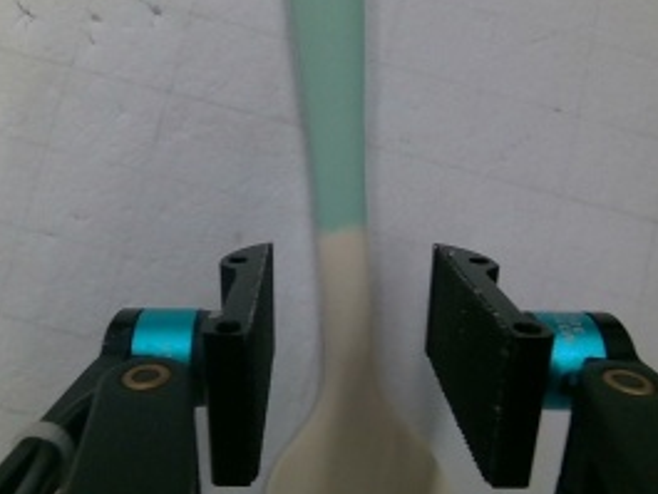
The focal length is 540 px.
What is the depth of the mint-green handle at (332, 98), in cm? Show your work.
Physical span ~ 1.4 cm
Endpoints: (301, 98), (361, 98)
Apparent span = 361 - 301 = 60 px
Depth = focal length * physical span / apparent span = 540 * 1.4 / 60 = 12.6 cm
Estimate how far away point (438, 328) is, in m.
0.098
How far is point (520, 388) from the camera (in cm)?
6.9
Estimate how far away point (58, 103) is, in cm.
12.6
